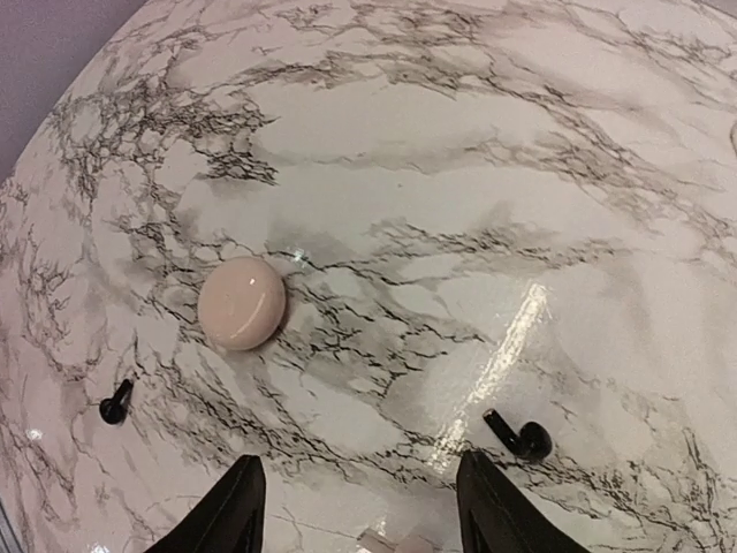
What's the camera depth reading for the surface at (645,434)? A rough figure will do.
13 cm.
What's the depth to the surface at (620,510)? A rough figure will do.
12 cm.
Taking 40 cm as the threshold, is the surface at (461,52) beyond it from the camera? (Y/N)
N.
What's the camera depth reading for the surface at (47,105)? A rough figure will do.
50 cm.
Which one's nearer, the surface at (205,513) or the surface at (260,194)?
The surface at (205,513).
